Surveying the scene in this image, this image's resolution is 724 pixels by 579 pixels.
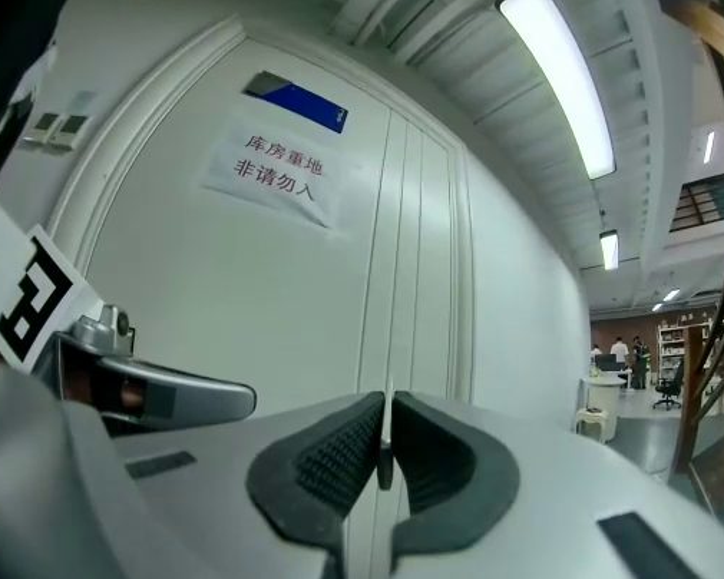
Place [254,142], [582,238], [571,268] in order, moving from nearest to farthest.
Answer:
[254,142] < [582,238] < [571,268]

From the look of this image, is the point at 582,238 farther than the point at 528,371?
Yes

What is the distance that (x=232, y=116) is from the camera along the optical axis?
398 millimetres

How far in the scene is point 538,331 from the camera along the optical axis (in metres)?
1.07

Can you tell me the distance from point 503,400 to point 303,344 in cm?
88.2

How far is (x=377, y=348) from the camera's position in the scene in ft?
1.65

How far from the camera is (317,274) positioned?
0.46 m

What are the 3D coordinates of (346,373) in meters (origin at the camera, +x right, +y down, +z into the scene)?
(-0.037, 0.181, 0.456)

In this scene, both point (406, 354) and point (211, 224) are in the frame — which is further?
point (406, 354)

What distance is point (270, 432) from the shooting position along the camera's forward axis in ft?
0.20

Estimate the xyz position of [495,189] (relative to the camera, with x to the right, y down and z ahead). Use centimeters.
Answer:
(74.6, -57.7, 103.2)

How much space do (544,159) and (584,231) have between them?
1.39 metres

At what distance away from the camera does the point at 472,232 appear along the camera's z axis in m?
0.74

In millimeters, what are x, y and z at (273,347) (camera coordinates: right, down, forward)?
(-169, 108, 395)

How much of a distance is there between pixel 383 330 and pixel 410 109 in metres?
0.85

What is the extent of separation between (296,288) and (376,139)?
52.8cm

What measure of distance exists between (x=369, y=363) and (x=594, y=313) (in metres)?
5.52

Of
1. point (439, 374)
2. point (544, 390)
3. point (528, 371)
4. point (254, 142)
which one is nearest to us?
point (254, 142)

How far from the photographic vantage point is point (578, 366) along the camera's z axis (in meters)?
1.80

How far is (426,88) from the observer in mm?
872

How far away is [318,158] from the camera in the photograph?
49.8 cm

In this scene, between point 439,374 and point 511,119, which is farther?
point 511,119

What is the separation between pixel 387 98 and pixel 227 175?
26.31 inches
